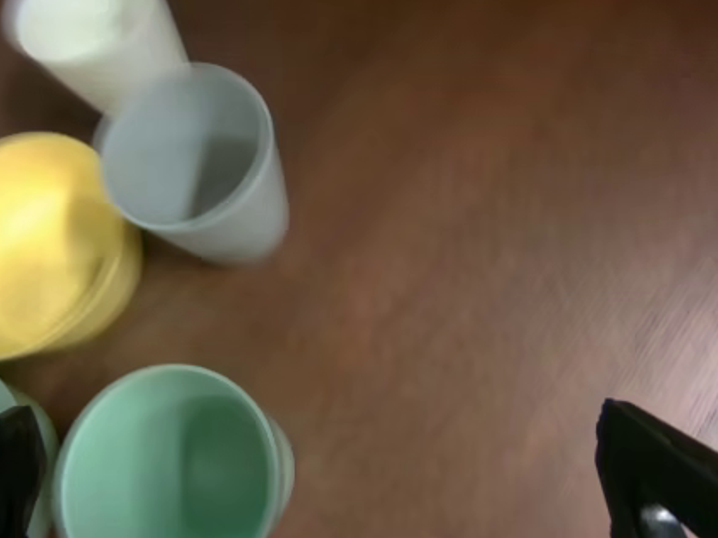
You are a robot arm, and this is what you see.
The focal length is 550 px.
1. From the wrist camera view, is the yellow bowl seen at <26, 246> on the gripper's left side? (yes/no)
Yes
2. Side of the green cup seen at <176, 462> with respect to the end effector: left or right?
left
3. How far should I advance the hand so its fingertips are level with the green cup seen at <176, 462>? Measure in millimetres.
115
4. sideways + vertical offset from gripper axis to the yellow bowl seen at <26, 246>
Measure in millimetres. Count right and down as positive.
(-166, 69)
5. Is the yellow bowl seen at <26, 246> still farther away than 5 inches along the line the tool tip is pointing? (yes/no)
Yes
